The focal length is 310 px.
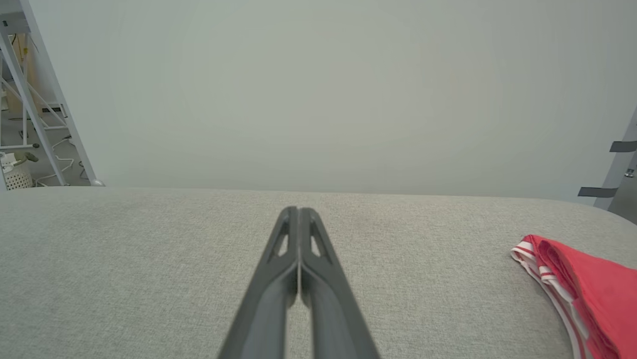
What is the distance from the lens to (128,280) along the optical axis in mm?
286

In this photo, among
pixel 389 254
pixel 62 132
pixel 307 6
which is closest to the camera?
pixel 389 254

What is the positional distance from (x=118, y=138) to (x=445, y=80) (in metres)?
0.74

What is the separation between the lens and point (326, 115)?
62.1 centimetres

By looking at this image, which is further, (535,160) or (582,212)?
(535,160)

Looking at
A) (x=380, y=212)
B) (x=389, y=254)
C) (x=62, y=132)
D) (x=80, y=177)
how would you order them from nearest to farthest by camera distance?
(x=389, y=254), (x=380, y=212), (x=80, y=177), (x=62, y=132)

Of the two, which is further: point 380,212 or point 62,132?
point 62,132

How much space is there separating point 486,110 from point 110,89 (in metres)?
0.79

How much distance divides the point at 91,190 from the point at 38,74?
305.6 cm

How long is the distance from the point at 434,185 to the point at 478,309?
0.41 m

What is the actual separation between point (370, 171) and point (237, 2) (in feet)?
1.35

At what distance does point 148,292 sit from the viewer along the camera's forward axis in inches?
10.74

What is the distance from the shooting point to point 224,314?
25.4 centimetres

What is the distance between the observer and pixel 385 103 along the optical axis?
59.3 centimetres

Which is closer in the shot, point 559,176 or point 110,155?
point 559,176

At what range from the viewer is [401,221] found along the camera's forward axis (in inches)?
15.36

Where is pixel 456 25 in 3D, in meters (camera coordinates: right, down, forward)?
(0.222, -0.249, 0.521)

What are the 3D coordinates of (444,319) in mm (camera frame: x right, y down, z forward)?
(101, 113, 256)

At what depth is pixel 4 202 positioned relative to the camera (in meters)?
0.47

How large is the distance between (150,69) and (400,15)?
50.6 centimetres

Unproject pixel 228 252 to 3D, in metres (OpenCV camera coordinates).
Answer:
(-0.099, 0.080, 0.328)

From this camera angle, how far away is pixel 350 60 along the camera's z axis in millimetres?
567

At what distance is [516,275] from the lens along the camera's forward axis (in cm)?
30.5
